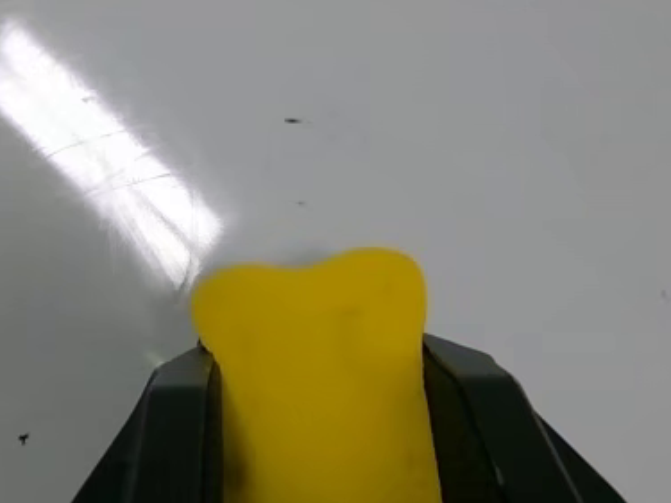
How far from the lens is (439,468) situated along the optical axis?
0.085 metres

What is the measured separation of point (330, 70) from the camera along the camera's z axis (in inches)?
4.96

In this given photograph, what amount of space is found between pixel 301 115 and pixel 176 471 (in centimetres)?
7.3

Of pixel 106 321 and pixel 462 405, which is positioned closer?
pixel 462 405

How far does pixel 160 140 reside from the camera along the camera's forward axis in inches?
4.67

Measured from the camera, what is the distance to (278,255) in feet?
0.383

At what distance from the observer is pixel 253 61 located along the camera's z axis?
12.4cm

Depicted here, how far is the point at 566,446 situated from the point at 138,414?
45mm

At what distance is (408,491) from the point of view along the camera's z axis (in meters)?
0.084

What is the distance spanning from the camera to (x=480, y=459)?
0.236 ft

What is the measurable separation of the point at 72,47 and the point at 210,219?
0.129 ft

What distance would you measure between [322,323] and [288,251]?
26 millimetres

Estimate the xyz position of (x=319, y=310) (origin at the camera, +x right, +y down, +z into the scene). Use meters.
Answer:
(-0.002, 0.008, 0.094)

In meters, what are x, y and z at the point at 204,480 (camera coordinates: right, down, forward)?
(-0.013, 0.022, 0.067)

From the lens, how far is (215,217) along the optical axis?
11.7cm

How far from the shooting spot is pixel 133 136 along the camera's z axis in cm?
11.8

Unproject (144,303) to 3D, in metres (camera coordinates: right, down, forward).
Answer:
(-0.031, 0.008, 0.111)

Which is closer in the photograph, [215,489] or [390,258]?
[215,489]

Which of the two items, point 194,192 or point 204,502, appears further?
point 194,192

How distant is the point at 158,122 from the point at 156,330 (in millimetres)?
36

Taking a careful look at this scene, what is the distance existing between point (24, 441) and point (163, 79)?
64 millimetres
